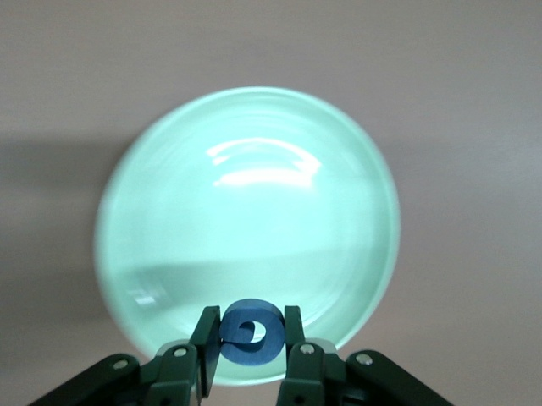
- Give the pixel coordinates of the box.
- The camera can't see the box from here.
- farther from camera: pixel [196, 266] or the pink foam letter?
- I can't answer that: there isn't a pink foam letter in the photo.
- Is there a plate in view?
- Yes.
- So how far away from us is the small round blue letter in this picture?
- Depth: 14.6 cm.
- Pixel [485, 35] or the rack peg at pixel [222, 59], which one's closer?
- I don't see the rack peg anywhere in the frame.
